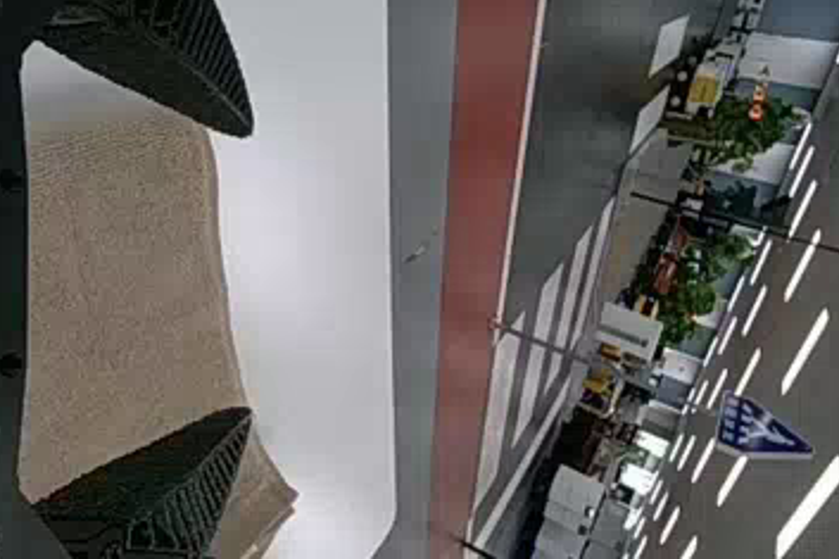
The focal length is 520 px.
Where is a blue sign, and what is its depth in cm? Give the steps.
Pixel: (761, 436)
Edges: (718, 420), (805, 442)
Apparent size = sqrt((805 - 718)**2 + (442 - 420)**2) = 90 px
Real size ~ 49.0 cm
Distance from the camera = focal length * real size / apparent size = 520 * 49.0 / 90 = 283.1 cm
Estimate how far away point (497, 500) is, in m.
6.14
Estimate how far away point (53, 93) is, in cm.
25.3
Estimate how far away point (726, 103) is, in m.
8.40
